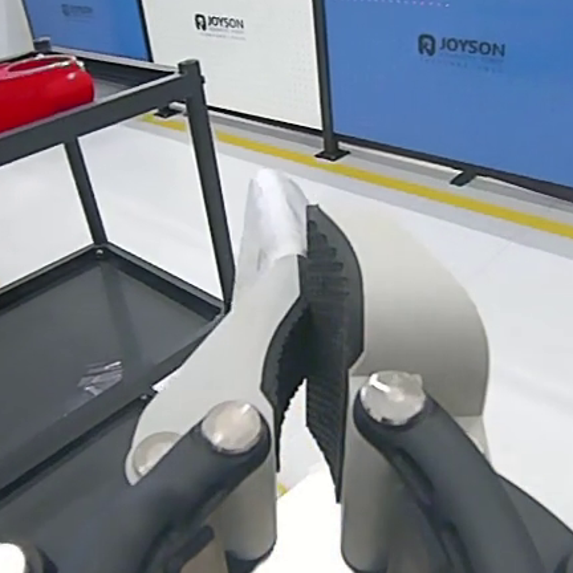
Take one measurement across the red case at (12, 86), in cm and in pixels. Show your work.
Actual size ≈ 6.6 cm
Edges: (5, 64), (25, 125)
Size in the image = sqrt((25 - 5)^2 + (125 - 64)^2) = 64 px
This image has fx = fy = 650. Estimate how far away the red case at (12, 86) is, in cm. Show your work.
Distance = focal length * actual size / size in the image = 650 * 6.6 / 64 = 67.0 cm
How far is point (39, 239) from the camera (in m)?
2.576
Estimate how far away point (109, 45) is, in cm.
368.9
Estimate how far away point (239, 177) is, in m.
2.915
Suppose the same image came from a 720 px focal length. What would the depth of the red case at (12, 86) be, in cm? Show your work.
Distance = focal length * actual size / size in the image = 720 * 6.6 / 64 = 74.2 cm
